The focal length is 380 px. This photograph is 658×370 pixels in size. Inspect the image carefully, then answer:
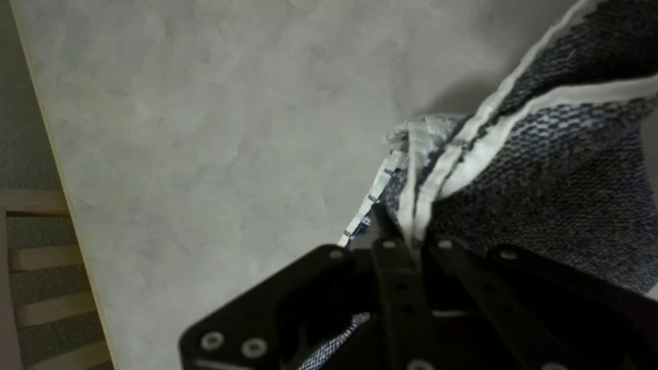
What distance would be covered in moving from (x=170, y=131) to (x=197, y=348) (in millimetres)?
376

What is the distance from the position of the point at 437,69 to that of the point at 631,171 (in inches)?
8.55

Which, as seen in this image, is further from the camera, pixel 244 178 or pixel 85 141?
pixel 85 141

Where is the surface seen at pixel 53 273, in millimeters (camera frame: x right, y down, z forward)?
(-322, 100, 440)

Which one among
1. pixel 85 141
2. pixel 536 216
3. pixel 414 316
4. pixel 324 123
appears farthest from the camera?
pixel 85 141

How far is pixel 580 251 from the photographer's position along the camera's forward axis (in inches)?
5.93

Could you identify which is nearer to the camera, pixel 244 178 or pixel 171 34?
pixel 244 178

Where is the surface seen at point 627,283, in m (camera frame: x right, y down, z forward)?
(0.118, 0.038, 0.150)

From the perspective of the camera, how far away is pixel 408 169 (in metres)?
0.15

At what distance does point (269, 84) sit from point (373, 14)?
12.3 centimetres

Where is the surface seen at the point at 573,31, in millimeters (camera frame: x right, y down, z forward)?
(86, -55, 134)

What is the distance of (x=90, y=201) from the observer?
0.44 metres

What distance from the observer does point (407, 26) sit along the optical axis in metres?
0.35

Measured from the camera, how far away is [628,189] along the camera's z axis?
0.14 meters

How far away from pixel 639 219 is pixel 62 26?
2.014 ft

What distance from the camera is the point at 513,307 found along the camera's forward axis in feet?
0.29

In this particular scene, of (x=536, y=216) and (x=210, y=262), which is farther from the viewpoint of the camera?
(x=210, y=262)

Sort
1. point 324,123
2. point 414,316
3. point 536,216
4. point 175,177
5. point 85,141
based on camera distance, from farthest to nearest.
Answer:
1. point 85,141
2. point 175,177
3. point 324,123
4. point 536,216
5. point 414,316

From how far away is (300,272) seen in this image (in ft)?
0.36

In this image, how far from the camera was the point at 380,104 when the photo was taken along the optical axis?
34.7 cm

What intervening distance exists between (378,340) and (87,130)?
485mm

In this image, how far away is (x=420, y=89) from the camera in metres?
0.34

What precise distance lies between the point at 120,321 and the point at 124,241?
0.283 feet
